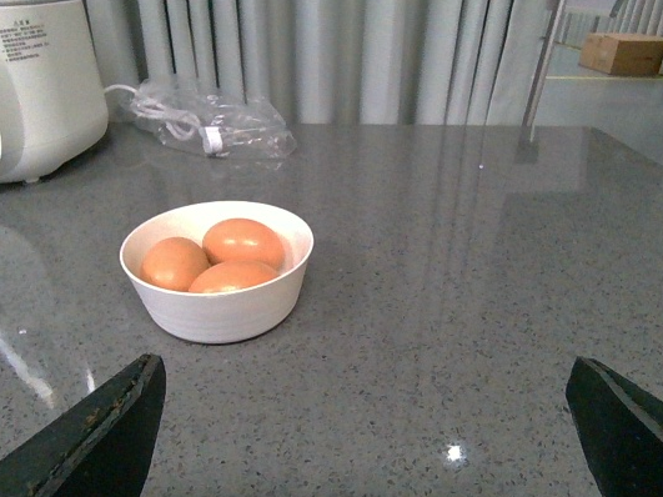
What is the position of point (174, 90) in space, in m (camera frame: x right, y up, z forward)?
(-0.200, 0.201, 0.628)

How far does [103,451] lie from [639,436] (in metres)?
0.09

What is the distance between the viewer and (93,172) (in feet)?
1.74

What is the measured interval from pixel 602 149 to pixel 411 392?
51.4cm

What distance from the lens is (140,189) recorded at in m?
0.50

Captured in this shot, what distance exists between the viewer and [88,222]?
0.43 metres

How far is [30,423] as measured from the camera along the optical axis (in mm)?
238

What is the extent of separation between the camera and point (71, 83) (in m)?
0.50

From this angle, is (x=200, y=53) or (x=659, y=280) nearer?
(x=659, y=280)

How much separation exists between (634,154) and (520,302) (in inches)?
15.71

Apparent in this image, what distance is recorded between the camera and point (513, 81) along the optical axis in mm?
707

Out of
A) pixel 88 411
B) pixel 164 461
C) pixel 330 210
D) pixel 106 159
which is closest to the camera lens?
pixel 88 411

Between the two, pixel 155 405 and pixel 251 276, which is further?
pixel 251 276

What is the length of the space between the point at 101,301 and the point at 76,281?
36mm

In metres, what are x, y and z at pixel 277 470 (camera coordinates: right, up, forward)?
(-0.024, -0.100, 0.220)

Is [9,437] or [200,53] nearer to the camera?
[9,437]

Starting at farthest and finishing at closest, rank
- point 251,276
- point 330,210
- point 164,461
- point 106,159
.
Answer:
1. point 106,159
2. point 330,210
3. point 251,276
4. point 164,461

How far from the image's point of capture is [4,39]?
0.42 meters

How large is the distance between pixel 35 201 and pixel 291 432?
1.219 ft

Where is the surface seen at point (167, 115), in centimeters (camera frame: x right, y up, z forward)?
(-20.5, 16.7, 62.0)

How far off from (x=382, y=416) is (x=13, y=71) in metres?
0.43

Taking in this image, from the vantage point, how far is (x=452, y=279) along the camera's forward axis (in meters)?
0.36

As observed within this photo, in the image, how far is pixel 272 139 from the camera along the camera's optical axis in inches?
23.09
